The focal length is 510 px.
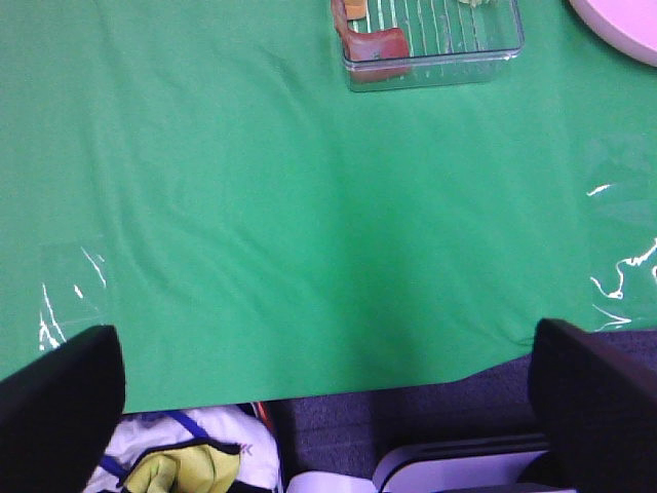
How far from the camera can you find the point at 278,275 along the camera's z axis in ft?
1.233

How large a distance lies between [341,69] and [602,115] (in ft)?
0.692

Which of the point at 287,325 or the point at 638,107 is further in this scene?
the point at 638,107

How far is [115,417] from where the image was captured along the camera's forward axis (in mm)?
115

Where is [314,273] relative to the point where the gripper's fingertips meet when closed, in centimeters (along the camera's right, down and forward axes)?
(-0.9, 0.5, 25.5)

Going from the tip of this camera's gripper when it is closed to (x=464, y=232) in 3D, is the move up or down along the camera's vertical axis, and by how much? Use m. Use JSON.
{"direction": "up", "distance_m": 0.025}

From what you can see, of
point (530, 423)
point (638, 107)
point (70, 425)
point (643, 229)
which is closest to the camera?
point (70, 425)

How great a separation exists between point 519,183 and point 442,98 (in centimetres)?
9.1

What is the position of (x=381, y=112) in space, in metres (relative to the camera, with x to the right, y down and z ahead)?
(0.044, -0.090, 0.408)

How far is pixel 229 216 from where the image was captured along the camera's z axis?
386 mm

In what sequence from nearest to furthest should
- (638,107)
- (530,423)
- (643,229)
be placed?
(530,423) < (643,229) < (638,107)

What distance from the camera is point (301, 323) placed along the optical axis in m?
0.368

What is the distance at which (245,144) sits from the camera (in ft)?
1.317

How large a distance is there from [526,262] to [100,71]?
0.369 meters

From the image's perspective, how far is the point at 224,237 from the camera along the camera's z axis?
0.382 metres

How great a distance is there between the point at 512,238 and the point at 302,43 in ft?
0.760

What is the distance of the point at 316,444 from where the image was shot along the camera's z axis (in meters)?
0.354

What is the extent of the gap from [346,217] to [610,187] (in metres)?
0.203

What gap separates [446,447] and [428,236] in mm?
147

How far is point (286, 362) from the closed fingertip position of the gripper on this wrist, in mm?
252

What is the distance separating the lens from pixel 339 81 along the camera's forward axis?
41.5 centimetres

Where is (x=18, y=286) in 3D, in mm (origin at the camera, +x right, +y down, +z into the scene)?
(-225, 45, 375)

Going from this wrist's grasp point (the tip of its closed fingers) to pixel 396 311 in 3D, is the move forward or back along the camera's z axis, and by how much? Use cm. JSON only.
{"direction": "forward", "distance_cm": 24.9}

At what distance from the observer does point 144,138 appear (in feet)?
1.321

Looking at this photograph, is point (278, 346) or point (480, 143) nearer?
point (278, 346)

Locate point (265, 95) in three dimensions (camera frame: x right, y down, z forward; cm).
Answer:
(-5.0, -10.5, 41.3)

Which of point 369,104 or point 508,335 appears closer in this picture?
point 508,335
